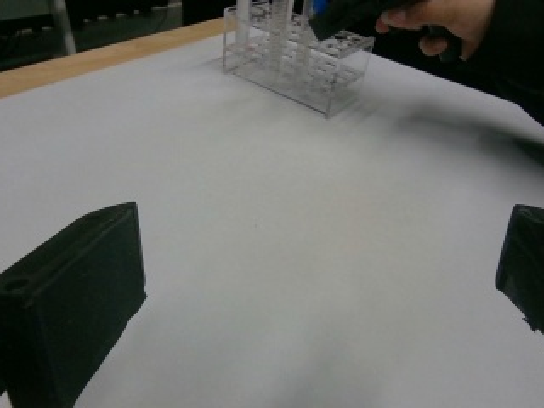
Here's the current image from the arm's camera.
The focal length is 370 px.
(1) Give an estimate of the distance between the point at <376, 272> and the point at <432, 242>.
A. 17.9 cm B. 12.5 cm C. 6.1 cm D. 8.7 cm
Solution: C
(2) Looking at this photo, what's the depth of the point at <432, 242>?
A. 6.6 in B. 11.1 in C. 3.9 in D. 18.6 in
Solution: B
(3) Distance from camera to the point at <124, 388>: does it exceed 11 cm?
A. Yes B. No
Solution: A
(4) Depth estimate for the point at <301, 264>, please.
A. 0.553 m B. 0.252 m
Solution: B
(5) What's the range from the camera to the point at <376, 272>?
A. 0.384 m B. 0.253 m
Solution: B
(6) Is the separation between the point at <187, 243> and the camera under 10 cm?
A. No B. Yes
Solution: A
